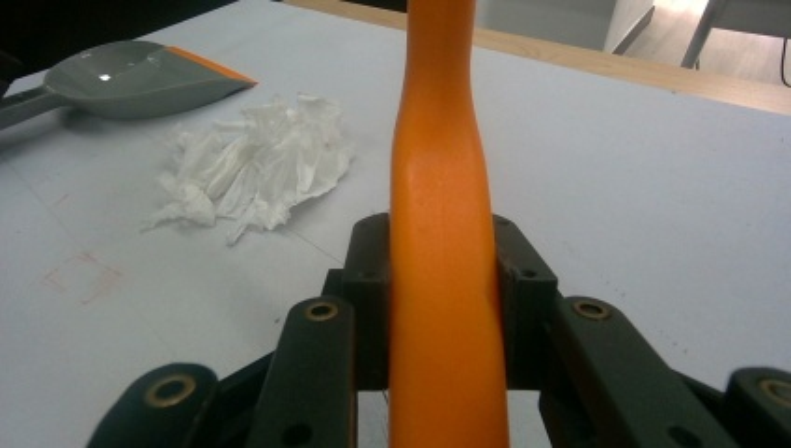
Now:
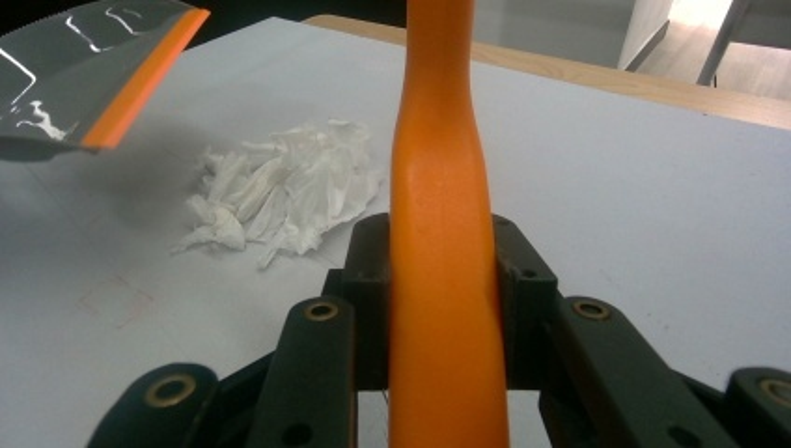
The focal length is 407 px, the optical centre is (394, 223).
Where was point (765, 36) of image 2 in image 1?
[746, 21]
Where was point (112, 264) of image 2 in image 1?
[80, 241]
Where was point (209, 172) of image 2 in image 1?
[180, 150]
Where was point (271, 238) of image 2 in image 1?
[241, 213]
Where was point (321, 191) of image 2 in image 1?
[291, 166]
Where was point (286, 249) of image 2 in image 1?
[256, 224]
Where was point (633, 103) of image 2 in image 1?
[606, 81]
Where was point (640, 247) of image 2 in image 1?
[604, 219]
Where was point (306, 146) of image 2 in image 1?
[276, 122]
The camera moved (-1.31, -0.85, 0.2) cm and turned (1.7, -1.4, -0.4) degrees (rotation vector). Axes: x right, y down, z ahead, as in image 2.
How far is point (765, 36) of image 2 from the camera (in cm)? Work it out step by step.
Match in image 1: (746, 21)
Lens distortion: small
Corrected for the turn = (746, 21) rotated by (-1.7, 1.4, 0.4) degrees = (760, 34)
Parallax in x = 760 - 765 = -5 px, too small to triangulate
Depth ≈ 123.7 cm
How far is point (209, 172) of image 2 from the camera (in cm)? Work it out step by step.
Match in image 1: (180, 150)
Lens distortion: small
Corrected for the turn = (180, 150) rotated by (-1.7, 1.4, 0.4) degrees = (194, 162)
Parallax in x = 194 - 209 = -15 px
Pixels from centre = 194 - 394 = -200 px
Depth = (focal length × move right - pixels from centre × move ahead) / parallax = (407 × (-1.31) - (-200) × 0.2) / (-15) = (-533.17 - (-40)) / (-15) = -493.17 / (-15) = 32.9 cm
